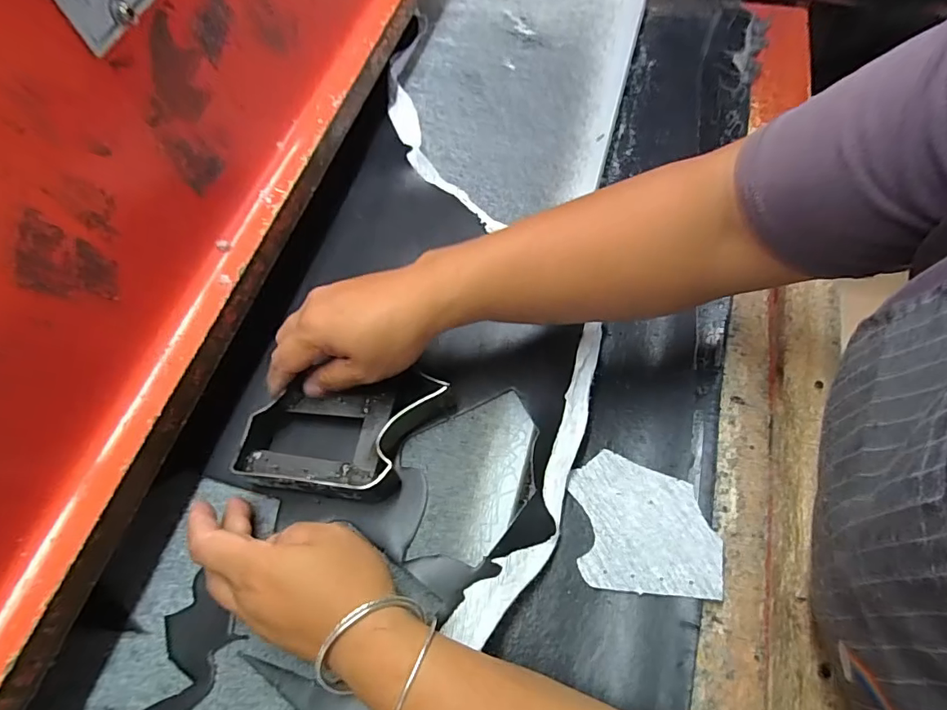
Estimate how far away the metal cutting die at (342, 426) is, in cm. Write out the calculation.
Edges: (247, 421), (453, 400)
Actual size ≈ 15.1 cm
Apparent size = √((453 − 247)² + (421 − 400)²) = 207 px
Focal length ≈ 490 px
Depth = focal length × actual size / apparent size = 490 × 15.1 / 207 = 35.7 cm
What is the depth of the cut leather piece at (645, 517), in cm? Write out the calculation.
Edges: (577, 560), (723, 560)
Actual size ≈ 11.1 cm
Apparent size = 723 − 577 = 146 px
Depth = focal length × actual size / apparent size = 490 × 11.1 / 146 = 37.3 cm
